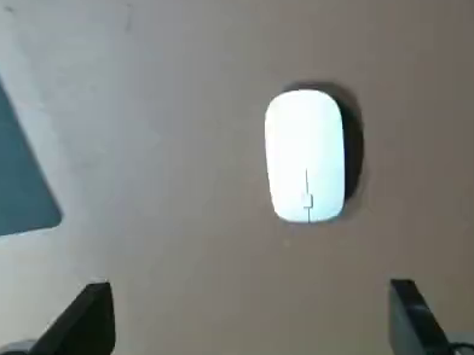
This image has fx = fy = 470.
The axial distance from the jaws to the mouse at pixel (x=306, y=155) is 8 in.
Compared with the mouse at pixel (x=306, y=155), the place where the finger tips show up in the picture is lower.
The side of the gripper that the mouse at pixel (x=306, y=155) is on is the right.
